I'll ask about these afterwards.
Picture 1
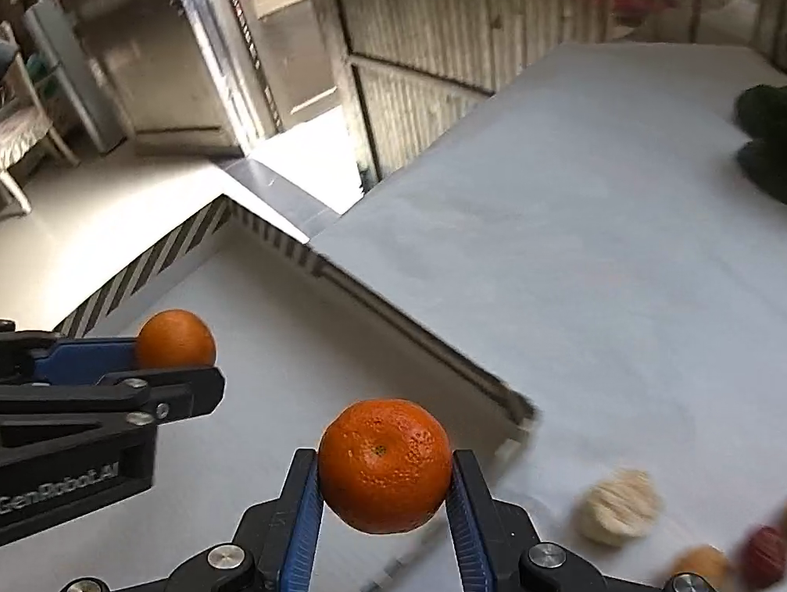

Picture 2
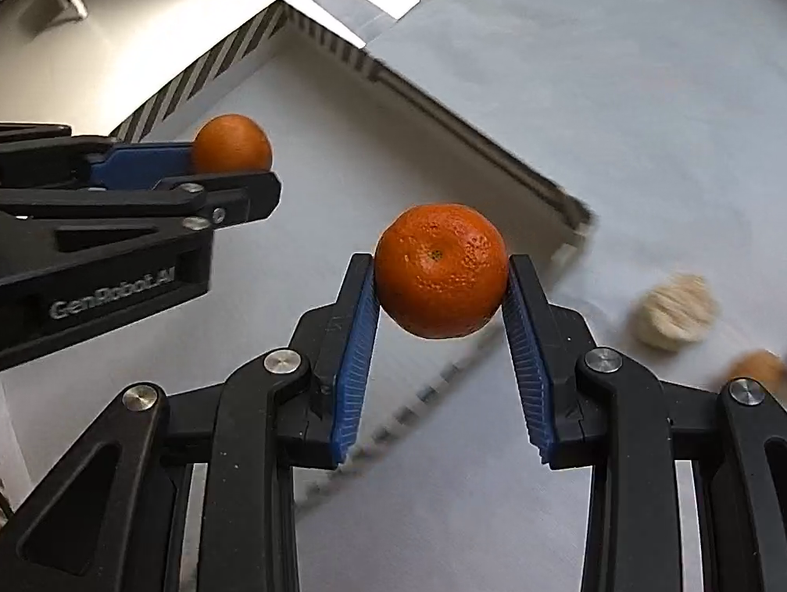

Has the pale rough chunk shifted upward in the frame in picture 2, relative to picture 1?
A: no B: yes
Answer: B
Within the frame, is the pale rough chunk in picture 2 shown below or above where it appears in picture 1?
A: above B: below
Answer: A
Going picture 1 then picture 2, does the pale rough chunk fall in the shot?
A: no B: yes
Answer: A
